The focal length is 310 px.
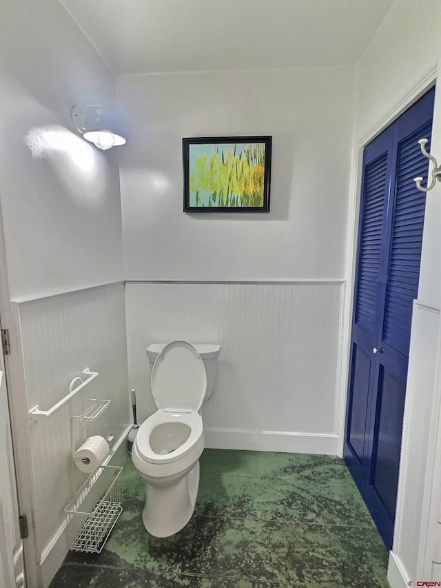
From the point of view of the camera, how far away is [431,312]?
107 cm

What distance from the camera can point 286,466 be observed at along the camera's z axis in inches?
81.4

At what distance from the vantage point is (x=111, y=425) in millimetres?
1969

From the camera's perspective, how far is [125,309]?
219cm

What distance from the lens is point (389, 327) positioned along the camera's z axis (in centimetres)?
149

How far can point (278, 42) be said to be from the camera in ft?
5.44

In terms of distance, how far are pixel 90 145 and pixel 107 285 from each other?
0.79 metres

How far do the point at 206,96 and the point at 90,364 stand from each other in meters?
1.78

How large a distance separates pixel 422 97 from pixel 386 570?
2.05 metres

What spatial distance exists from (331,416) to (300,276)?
1.03 m

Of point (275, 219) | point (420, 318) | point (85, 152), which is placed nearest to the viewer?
point (420, 318)

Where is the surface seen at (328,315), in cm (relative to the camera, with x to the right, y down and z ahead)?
(74, 15, 209)

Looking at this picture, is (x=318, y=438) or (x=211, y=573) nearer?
(x=211, y=573)

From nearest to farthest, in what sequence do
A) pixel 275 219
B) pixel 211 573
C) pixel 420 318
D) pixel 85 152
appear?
1. pixel 420 318
2. pixel 211 573
3. pixel 85 152
4. pixel 275 219

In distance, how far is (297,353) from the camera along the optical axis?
2135mm

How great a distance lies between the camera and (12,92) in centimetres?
112

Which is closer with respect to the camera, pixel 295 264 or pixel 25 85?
pixel 25 85

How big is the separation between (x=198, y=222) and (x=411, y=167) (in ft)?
4.01

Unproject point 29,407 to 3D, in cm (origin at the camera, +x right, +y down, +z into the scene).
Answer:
(-76, 45, 123)

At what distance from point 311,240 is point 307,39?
1.09 metres

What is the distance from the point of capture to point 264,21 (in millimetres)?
1511

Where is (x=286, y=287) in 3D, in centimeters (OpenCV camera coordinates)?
(45, -5, 207)

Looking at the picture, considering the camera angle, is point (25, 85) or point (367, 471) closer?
point (25, 85)
